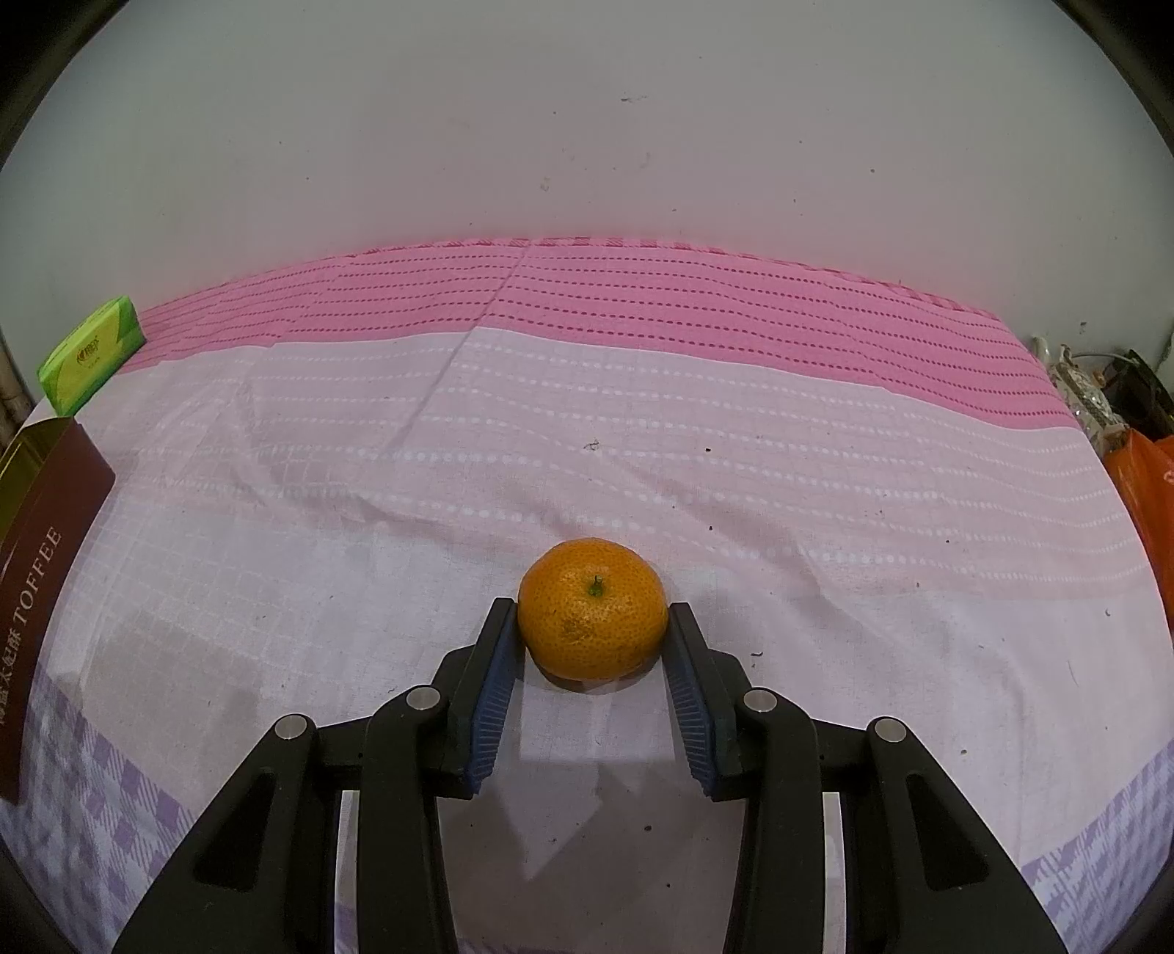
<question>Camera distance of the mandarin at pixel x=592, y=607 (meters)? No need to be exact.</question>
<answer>Estimated at 0.10m.</answer>
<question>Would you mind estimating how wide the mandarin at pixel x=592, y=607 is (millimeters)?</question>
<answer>36mm</answer>
